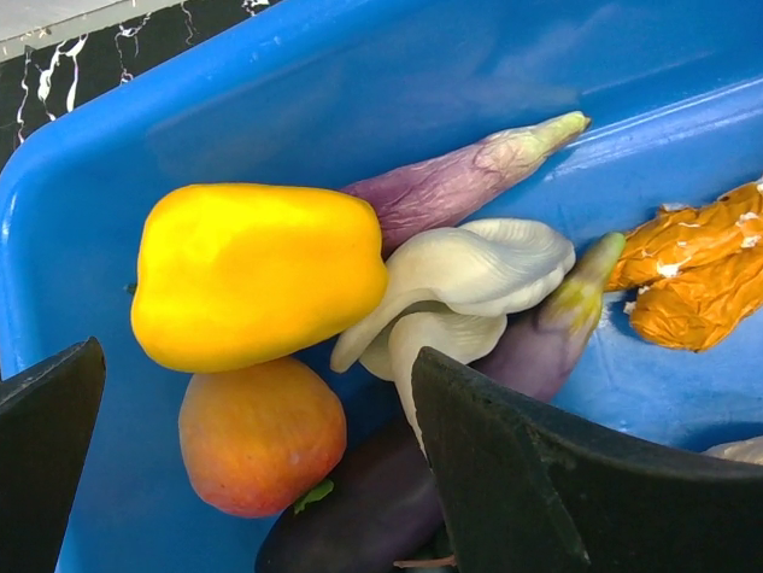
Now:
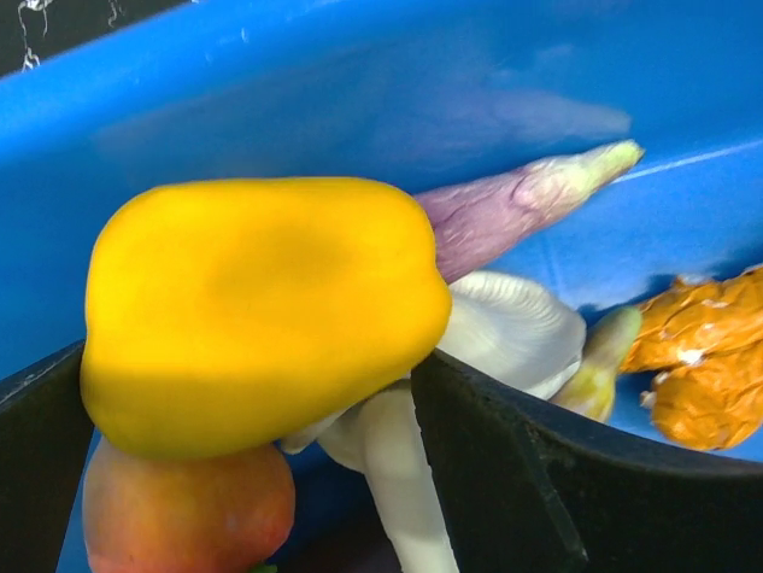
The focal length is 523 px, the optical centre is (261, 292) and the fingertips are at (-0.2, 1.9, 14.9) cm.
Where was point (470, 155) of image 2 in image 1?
[446, 131]
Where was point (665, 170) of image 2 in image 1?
[627, 129]
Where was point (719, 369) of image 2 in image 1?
[694, 281]
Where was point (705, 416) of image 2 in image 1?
[676, 318]
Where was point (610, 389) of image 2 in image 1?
[596, 298]
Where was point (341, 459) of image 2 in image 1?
[380, 374]
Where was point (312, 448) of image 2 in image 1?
[356, 367]
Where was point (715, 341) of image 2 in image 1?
[688, 256]
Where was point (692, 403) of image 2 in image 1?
[664, 307]
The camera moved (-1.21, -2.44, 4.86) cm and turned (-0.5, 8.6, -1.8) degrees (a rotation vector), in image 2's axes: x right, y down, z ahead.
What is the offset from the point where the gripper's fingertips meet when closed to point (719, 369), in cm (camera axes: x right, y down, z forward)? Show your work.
Match in image 1: (694, 281)
Lens distortion: small
Corrected for the turn = (694, 281) rotated by (0.5, -8.6, 1.8) degrees = (576, 289)
Shift in x = 576 - 719 = -143 px
Pixels from centre = 576 - 261 = 315 px
Depth = (focal length × move right - pixels from centre × move ahead) / shift = (523 × (-1.21) - 315 × 4.86) / (-143) = (-632.83 - 1530.9) / (-143) = -2163.73 / (-143) = 15.1 cm
Right of the camera ≈ 13.4 cm
Down from the camera ≈ 2.3 cm
Offset = (right, down, depth) - fingertips = (13.4, 2.3, 15.1) - (-0.2, 1.9, 14.9) = (13.6, 0.4, 0.2) cm
Between the fingers? no
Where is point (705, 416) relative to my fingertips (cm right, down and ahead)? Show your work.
Match in image 1: (676, 318)
Lens distortion: small
Corrected for the turn = (676, 318) rotated by (0.5, -8.6, 1.8) degrees = (560, 322)
Shift in x = 560 - 705 = -145 px
Pixels from centre = 560 - 261 = 299 px
Depth = (focal length × move right - pixels from centre × move ahead) / shift = (523 × (-1.21) - 299 × 4.86) / (-145) = (-632.83 - 1453.14) / (-145) = -2085.97 / (-145) = 14.4 cm
Right of the camera ≈ 12.4 cm
Down from the camera ≈ 3.5 cm
Offset = (right, down, depth) - fingertips = (12.4, 3.5, 14.4) - (-0.2, 1.9, 14.9) = (12.6, 1.6, -0.5) cm
Between the fingers? no
